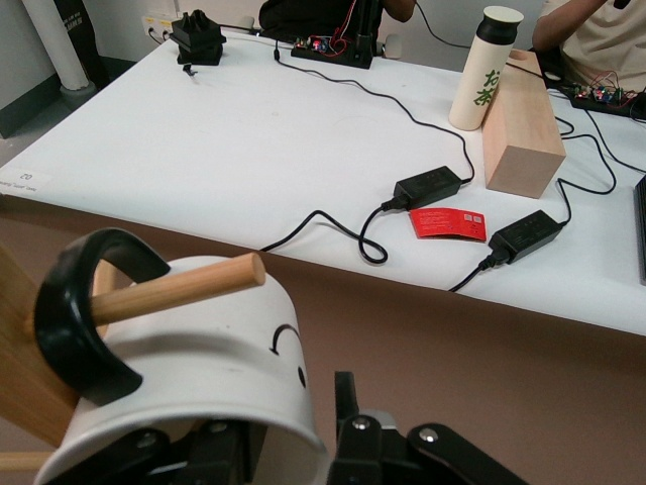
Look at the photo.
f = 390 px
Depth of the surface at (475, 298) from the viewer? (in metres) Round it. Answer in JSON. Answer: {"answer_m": 0.51}
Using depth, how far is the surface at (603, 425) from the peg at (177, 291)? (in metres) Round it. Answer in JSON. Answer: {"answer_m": 0.49}
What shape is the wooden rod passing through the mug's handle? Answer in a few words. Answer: A long, thin cylinder
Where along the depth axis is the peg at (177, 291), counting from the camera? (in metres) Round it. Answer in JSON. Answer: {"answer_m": 0.11}
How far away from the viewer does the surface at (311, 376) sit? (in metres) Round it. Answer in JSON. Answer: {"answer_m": 0.43}
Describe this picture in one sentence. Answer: A white mug with a black handle hangs on a wooden peg near a black gripper, in front of a white table holding power adapters, a bottle, a wooden block and electronics, with people seated behind it.
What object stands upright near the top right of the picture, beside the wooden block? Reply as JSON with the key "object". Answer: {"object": "bottle"}
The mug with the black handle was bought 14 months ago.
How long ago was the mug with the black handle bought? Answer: It was bought 14 months ago.
